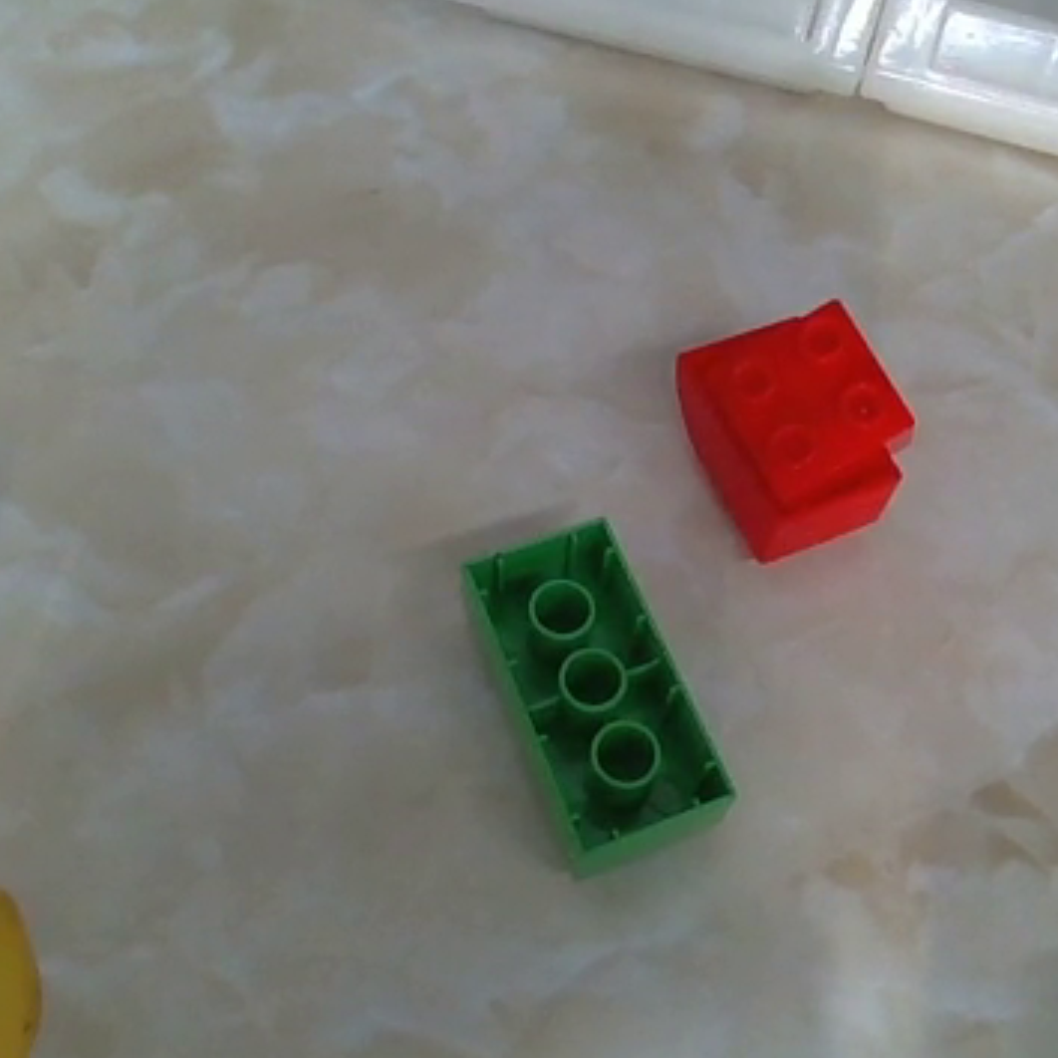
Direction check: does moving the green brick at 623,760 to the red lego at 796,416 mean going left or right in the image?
right
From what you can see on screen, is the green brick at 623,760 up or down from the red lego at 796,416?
down
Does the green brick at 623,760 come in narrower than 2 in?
yes
